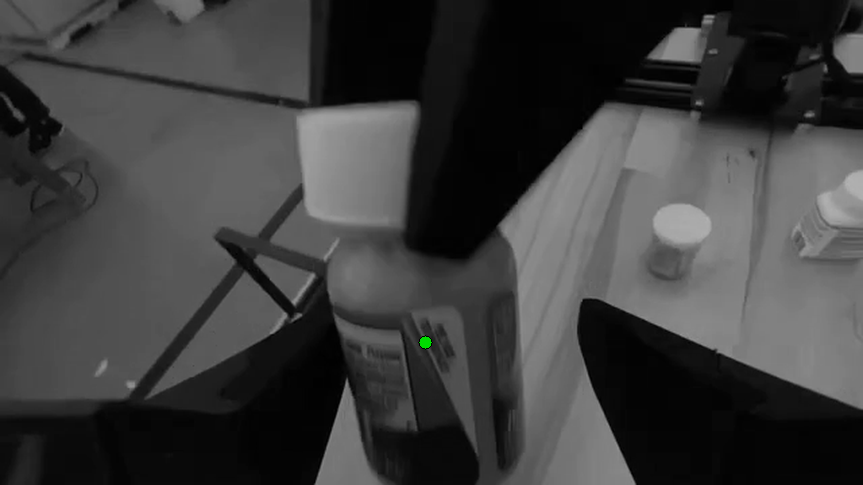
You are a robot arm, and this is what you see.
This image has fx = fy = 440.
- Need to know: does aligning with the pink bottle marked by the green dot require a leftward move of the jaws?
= Yep
